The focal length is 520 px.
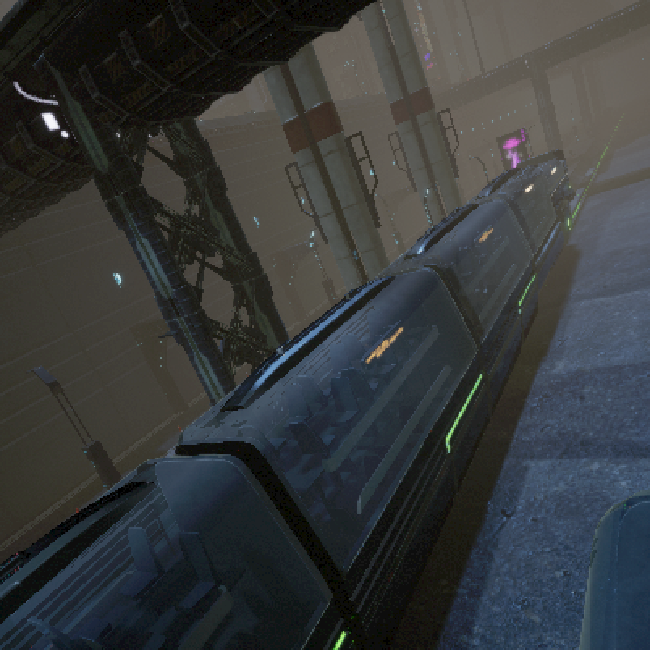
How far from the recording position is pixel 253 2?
28.8 feet

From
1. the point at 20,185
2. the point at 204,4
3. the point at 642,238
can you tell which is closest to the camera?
the point at 204,4

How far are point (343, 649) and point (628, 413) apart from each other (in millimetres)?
10815

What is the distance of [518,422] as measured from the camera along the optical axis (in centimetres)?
1576

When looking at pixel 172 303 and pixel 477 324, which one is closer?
pixel 172 303

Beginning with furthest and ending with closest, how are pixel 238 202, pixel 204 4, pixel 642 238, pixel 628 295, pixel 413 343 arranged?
pixel 238 202 > pixel 642 238 > pixel 628 295 > pixel 413 343 > pixel 204 4

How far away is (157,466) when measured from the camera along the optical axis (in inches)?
319

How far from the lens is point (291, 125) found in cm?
1996

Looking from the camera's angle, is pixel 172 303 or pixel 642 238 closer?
pixel 172 303

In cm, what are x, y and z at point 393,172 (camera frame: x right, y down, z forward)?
(706, -1531, 5341)

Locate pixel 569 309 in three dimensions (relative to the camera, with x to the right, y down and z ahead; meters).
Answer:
(10.84, -0.63, 22.56)

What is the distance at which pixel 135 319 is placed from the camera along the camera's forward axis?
86.0 feet

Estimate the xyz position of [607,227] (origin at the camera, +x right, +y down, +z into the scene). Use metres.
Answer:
(17.91, -6.11, 32.65)

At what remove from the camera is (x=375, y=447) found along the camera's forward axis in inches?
422

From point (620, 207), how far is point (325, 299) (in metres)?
21.7

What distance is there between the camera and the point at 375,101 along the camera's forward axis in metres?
53.6

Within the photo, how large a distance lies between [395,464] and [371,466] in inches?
25.4

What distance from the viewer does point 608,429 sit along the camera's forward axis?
1374 centimetres

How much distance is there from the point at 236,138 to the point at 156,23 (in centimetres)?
2744

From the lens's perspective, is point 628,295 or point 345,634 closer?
point 345,634

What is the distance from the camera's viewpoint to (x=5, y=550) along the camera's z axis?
19.0 meters

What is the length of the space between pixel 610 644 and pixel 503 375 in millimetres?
8571

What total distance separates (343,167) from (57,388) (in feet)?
42.1
